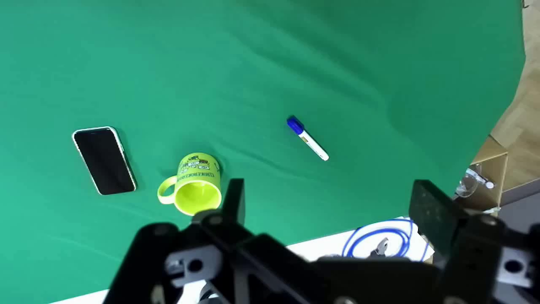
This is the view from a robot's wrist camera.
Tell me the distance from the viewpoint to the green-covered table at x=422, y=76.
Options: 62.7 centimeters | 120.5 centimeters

62.7 centimeters

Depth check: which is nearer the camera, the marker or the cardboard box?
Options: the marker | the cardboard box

the marker

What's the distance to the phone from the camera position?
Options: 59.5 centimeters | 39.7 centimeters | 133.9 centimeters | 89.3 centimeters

59.5 centimeters

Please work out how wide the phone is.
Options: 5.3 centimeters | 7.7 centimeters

7.7 centimeters

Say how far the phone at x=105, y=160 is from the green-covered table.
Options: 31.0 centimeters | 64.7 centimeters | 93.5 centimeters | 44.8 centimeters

64.7 centimeters

